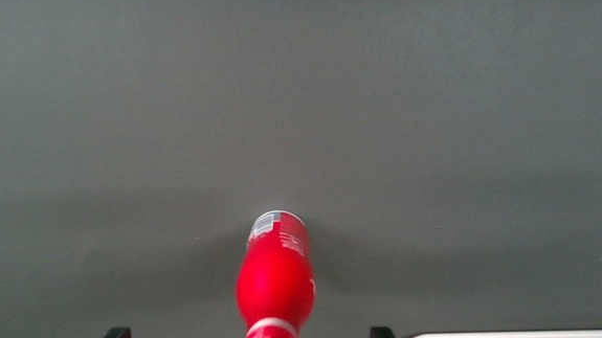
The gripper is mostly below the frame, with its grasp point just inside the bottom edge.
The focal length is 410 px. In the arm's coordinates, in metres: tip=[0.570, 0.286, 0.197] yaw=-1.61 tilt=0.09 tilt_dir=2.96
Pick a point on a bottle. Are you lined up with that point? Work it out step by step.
Bottle: at (274, 282)
Where the gripper would land: (260, 232)
Offset right in the image ≈ 0.010 m
Offset up in the image ≈ -0.010 m
Image right, in the arm's axes = (cos(yaw), sin(yaw)) = (cos(-1.61), sin(-1.61)) = (-0.039, -0.999)
Image up, in the arm's axes = (-sin(yaw), cos(yaw)) = (0.999, -0.039)
Move = offset right · image right + offset up · image up = 0.010 · (-0.039, -0.999) + (-0.010) · (0.999, -0.039) = (-0.010, -0.010) m
New position = tip + move = (0.570, 0.286) + (-0.010, -0.010) = (0.560, 0.276) m
Distance to move = √((-0.010)² + (-0.010)²) = 0.014 m
Lined up (within 0.02 m)? 0.014 < 0.02, so yes
